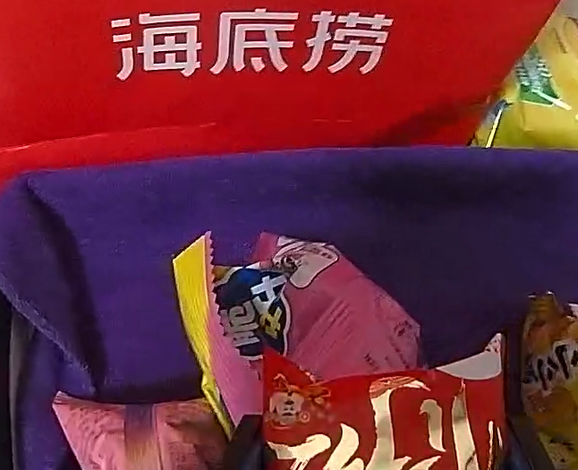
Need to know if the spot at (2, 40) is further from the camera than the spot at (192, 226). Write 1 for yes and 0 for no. 0
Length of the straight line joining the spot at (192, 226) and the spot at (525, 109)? about 0.170 m
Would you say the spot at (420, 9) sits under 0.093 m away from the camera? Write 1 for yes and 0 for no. 0
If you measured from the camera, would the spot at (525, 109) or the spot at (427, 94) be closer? the spot at (427, 94)
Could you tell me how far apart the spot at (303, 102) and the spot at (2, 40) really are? about 0.114 m
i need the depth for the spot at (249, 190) about 0.225 m
